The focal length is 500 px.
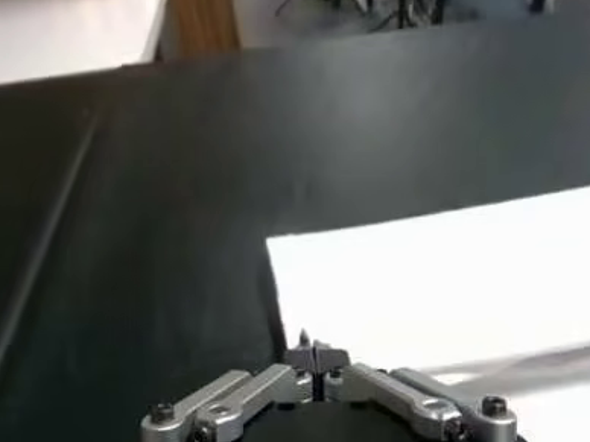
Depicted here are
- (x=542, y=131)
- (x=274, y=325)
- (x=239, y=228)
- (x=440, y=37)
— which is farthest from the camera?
(x=440, y=37)

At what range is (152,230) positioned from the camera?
37.0cm

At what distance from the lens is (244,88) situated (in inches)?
21.11

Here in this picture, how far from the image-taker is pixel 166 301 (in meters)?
0.315

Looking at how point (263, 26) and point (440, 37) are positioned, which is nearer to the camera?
point (440, 37)

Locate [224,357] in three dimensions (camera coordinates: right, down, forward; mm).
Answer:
(-40, 77, 279)

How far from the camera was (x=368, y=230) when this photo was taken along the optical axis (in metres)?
0.345

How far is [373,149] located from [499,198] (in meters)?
0.112

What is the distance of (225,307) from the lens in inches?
12.06

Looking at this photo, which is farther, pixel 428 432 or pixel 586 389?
pixel 586 389

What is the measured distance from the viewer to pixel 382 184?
387mm

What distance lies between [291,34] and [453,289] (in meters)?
3.000

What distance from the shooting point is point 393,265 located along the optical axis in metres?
0.317

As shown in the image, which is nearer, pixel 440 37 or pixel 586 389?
pixel 586 389

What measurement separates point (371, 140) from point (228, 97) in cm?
17.2

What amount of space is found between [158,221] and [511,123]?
309 millimetres

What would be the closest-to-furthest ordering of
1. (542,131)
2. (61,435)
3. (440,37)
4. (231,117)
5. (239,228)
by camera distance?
(61,435) → (239,228) → (542,131) → (231,117) → (440,37)

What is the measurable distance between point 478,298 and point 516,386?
0.053 metres

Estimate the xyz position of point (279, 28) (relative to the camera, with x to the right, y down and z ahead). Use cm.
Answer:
(-10.2, -121.0, 317.2)

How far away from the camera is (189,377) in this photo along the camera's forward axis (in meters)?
0.271

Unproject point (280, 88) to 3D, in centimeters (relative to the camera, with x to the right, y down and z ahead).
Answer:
(-1.5, -13.8, 52.8)

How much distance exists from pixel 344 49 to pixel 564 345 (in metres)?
0.426

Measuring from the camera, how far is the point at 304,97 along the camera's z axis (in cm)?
50.8
